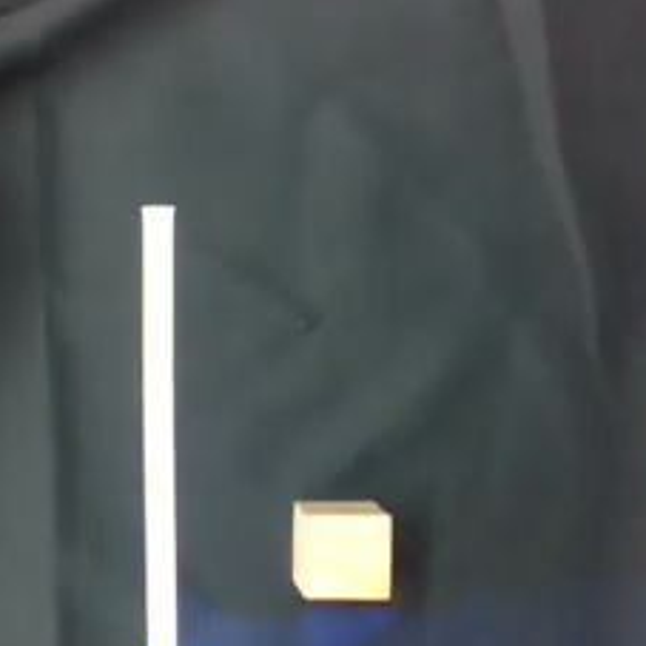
<question>In the real world, how wide is the small wooden cube seen at column 337, row 530, in cm? Don't use digits.</question>
<answer>three centimetres</answer>
<question>What distance is the small wooden cube seen at column 337, row 530 from the camera at, in cm? Don't use digits.</question>
<answer>forty-four centimetres</answer>
